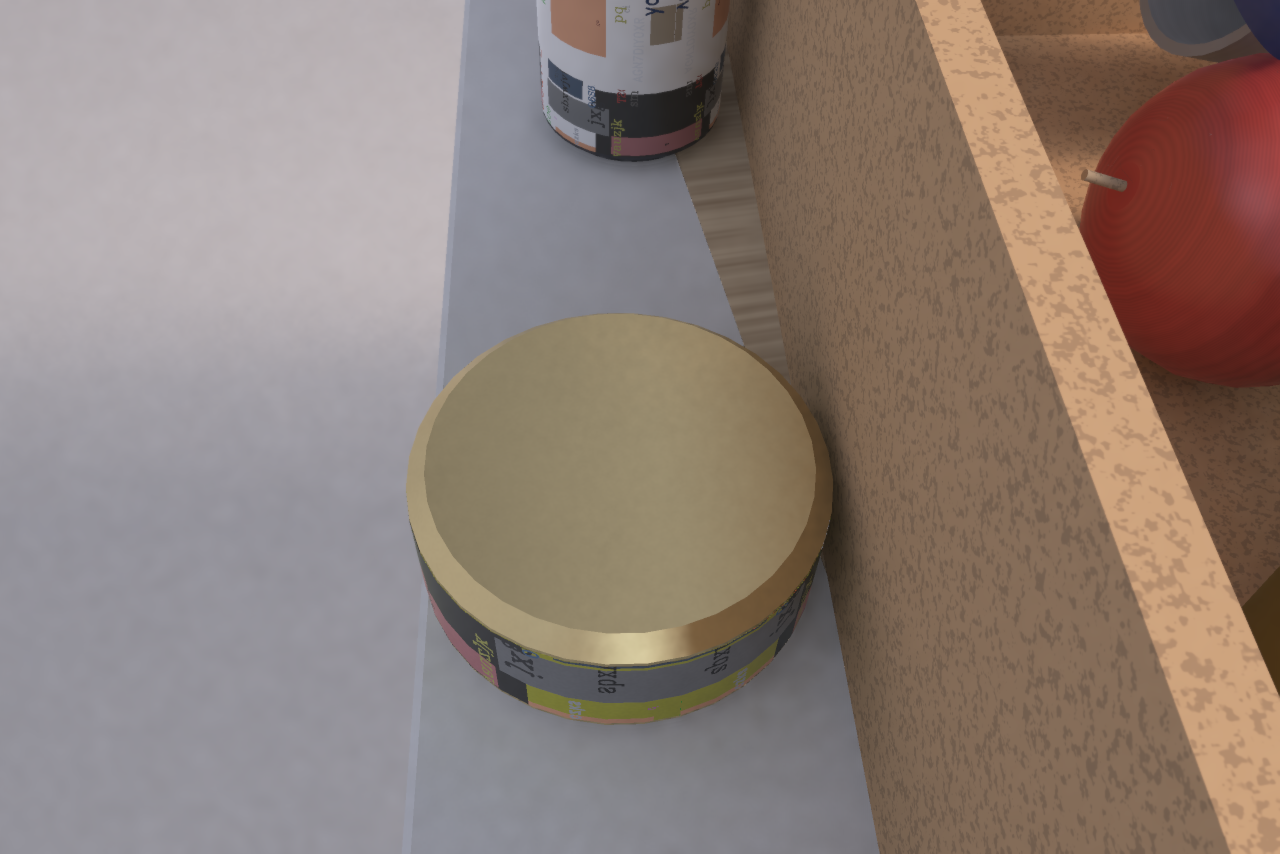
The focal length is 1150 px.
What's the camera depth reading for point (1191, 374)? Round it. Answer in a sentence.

The camera sees point (1191, 374) at a depth of 10 inches.

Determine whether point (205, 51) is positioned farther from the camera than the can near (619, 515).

Yes

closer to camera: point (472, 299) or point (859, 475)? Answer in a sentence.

Of the two, point (472, 299) and point (859, 475), the one nearest the camera is point (859, 475).

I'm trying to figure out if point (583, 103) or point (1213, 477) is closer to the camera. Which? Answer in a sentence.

Comparing how far point (583, 103) and point (1213, 477) are from the camera, the nearer is point (1213, 477).

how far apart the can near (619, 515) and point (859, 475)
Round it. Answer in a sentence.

As the crow flies, the can near (619, 515) to point (859, 475) is 2 inches.

